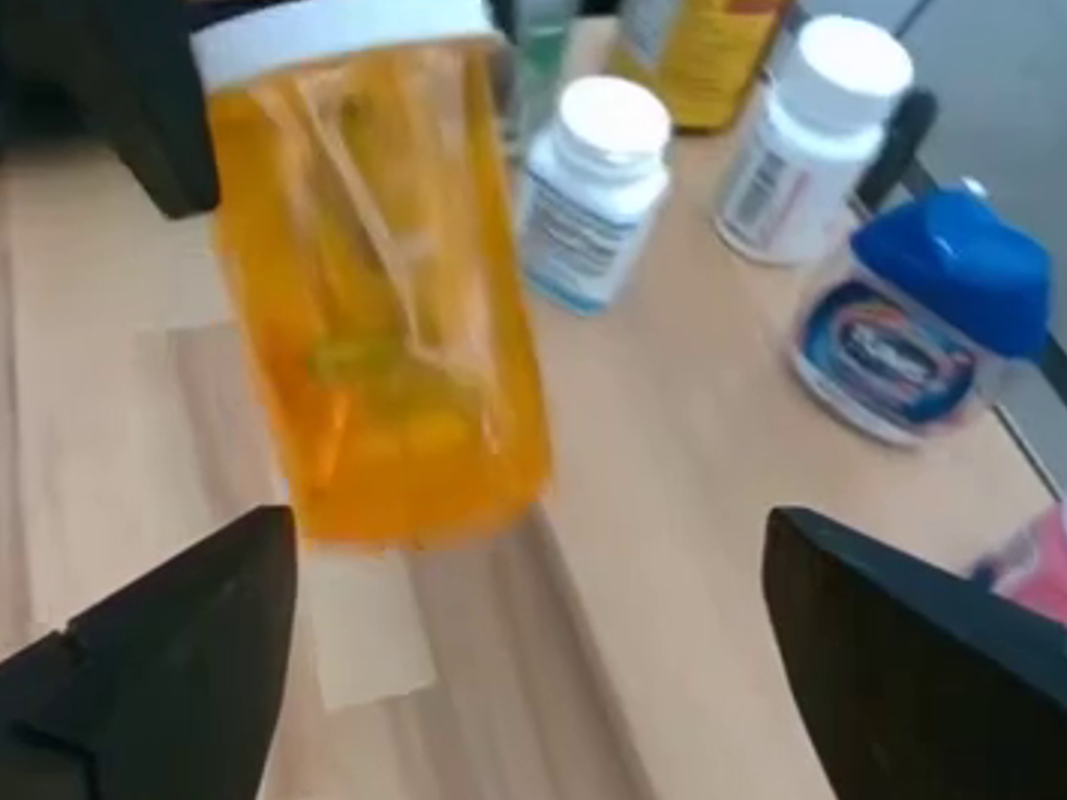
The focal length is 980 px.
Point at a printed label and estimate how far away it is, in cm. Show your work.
Location: (897, 365)
Edges: (814, 313), (963, 408)
Apparent size = √((963 − 814)² + (408 − 313)²) = 177 px
Actual size ≈ 6.1 cm
Distance from the camera = focal length × actual size ÷ apparent size = 980 × 6.1 ÷ 177 = 33.8 cm
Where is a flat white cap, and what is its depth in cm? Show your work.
Location: (350, 31)
Edges: (197, 57), (483, 1)
Apparent size = √((483 − 197)² + (57 − 1)²) = 291 px
Actual size ≈ 3.7 cm
Distance from the camera = focal length × actual size ÷ apparent size = 980 × 3.7 ÷ 291 = 12.5 cm
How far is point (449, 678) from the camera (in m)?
0.356
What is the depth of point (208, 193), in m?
0.126
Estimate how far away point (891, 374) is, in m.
0.352
